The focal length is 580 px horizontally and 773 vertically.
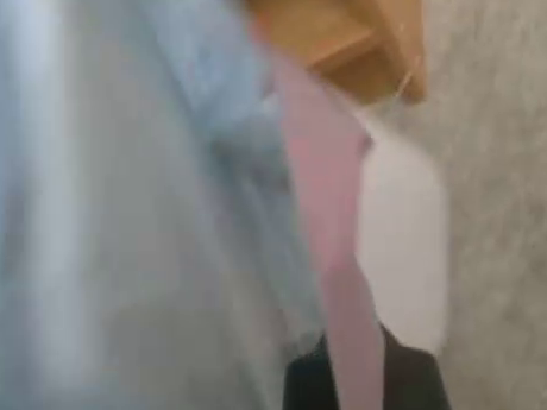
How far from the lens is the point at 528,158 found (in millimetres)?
426

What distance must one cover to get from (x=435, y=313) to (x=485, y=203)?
0.074 meters

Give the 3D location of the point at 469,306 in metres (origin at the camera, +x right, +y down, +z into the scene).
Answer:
(0.143, 0.055, 0.411)

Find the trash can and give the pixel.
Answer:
(404, 232)

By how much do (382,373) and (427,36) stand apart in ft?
1.496

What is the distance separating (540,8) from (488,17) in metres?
0.043

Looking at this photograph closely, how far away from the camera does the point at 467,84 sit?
482mm

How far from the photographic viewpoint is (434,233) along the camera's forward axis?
0.448 m

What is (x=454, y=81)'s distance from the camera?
491 mm

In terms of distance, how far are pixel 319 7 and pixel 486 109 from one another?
16.1 centimetres

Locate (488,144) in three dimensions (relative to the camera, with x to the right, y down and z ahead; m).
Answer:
(0.169, -0.035, 0.450)

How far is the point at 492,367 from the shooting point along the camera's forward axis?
38.4cm

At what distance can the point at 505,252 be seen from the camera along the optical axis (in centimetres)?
41.0

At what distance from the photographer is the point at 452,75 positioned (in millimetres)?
495

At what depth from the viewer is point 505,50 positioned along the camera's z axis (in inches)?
18.65
